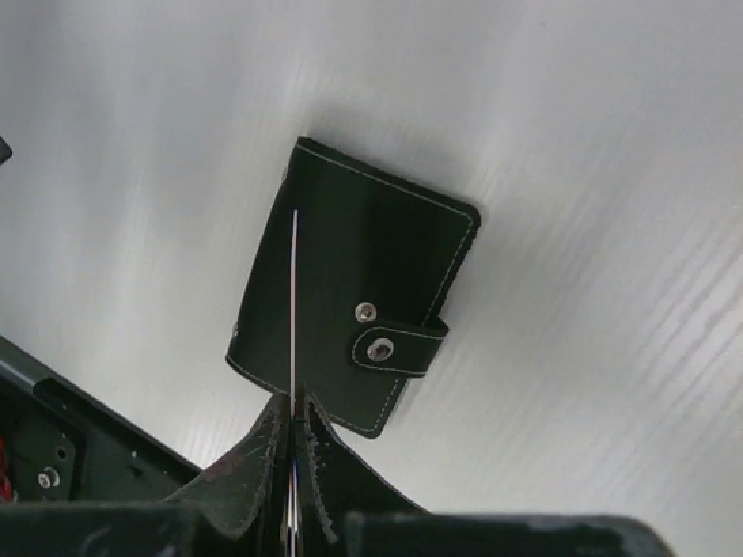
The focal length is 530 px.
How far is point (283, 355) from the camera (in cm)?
22.8
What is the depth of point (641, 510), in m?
0.20
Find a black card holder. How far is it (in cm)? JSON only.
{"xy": [382, 243], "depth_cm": 19.9}
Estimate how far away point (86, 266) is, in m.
0.28
